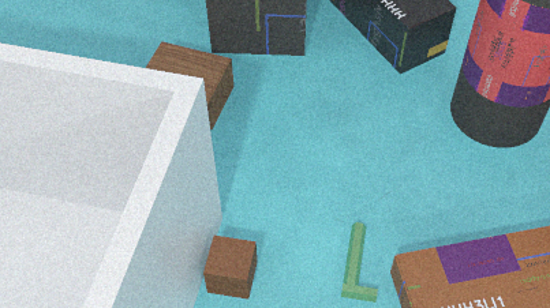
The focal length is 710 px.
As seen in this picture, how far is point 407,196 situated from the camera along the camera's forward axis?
42.7cm

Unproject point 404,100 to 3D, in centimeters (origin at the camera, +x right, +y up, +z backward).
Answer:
(8.6, 3.6, -47.3)

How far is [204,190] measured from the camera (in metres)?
0.362

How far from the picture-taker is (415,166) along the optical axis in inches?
17.32

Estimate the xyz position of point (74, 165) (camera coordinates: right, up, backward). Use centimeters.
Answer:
(-10.8, -0.6, -39.0)

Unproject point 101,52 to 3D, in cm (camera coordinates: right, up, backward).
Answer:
(-12.0, 7.0, -50.2)

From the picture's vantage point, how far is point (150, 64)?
0.454 metres

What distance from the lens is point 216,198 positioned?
15.47 inches

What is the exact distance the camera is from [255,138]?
0.455 m

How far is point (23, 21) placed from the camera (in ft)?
1.710

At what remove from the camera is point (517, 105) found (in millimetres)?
415

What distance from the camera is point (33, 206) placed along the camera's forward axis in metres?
0.422
